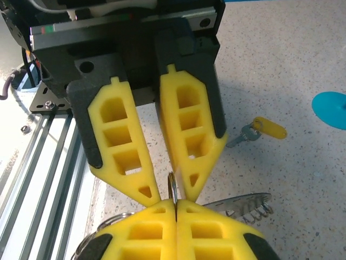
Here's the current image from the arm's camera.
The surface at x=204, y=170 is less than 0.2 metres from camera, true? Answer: yes
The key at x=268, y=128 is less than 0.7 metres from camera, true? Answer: yes
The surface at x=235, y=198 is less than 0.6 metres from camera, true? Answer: yes
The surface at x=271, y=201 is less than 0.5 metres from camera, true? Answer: yes
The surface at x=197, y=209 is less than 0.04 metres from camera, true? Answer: no
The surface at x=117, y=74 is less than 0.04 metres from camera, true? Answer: no
